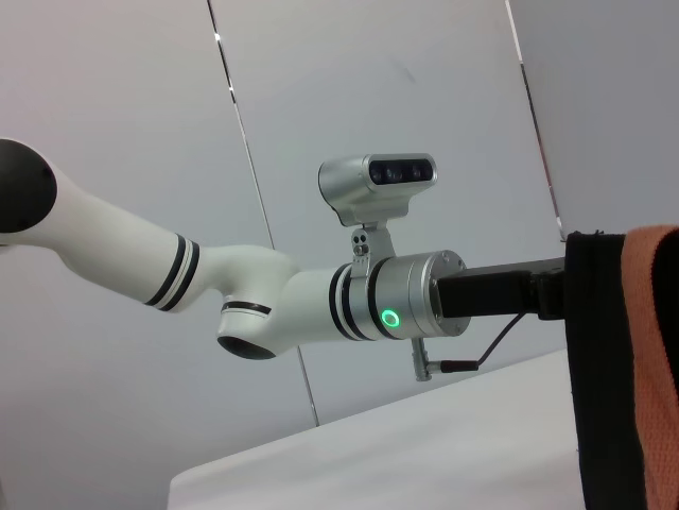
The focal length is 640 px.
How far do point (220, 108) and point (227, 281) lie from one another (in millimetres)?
363

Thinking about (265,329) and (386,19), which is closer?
(265,329)

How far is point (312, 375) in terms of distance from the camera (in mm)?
869

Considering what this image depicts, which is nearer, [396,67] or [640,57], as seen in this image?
[640,57]

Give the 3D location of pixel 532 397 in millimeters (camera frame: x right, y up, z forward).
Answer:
(223, -170, 777)

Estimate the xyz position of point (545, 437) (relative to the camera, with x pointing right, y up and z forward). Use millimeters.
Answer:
(201, -182, 654)

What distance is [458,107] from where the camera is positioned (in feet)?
3.003

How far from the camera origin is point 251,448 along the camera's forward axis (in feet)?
2.742

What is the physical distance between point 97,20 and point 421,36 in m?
0.428

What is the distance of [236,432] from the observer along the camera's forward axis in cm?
84.2

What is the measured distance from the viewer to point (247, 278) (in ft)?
1.839

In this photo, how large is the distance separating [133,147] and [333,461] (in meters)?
0.462

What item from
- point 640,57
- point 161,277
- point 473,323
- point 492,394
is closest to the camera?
point 161,277

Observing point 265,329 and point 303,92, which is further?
point 303,92

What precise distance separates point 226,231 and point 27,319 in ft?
0.858

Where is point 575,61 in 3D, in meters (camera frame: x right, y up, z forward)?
(0.292, 0.249, 0.827)

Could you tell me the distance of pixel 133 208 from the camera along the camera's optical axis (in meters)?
0.825

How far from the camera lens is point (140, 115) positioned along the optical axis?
2.713 ft

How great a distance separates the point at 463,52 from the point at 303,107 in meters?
0.244

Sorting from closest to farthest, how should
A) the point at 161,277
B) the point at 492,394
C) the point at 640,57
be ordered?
the point at 161,277, the point at 640,57, the point at 492,394

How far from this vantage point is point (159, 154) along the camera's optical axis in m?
0.832

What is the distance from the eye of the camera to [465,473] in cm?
61.7

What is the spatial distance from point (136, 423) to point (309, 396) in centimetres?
22.1
